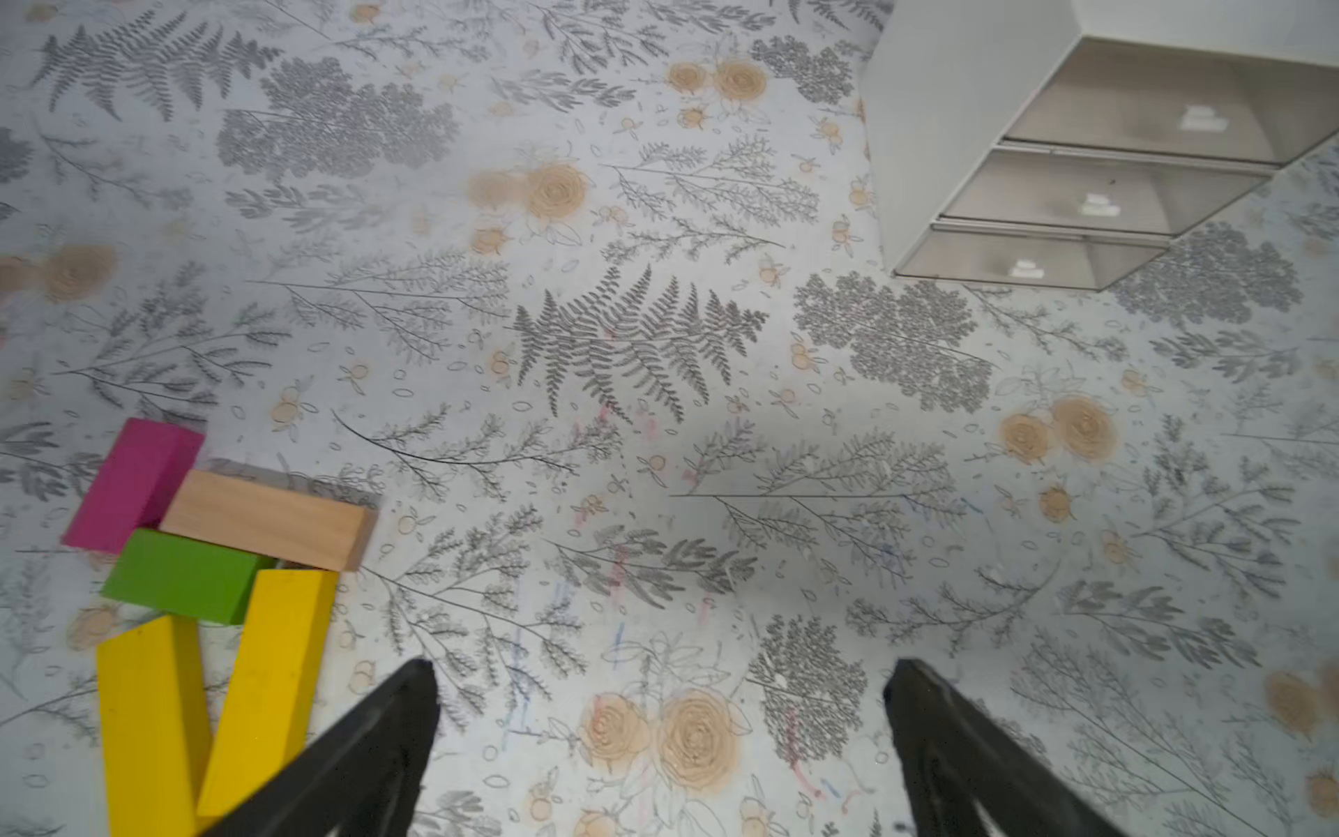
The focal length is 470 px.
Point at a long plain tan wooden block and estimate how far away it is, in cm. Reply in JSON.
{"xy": [309, 530], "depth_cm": 23.2}
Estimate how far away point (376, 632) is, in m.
0.230
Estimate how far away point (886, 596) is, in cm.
25.0
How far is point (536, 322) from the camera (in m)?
0.286
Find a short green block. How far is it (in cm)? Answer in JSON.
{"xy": [183, 577], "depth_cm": 22.2}
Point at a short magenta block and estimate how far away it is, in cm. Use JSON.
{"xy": [155, 448], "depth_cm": 23.8}
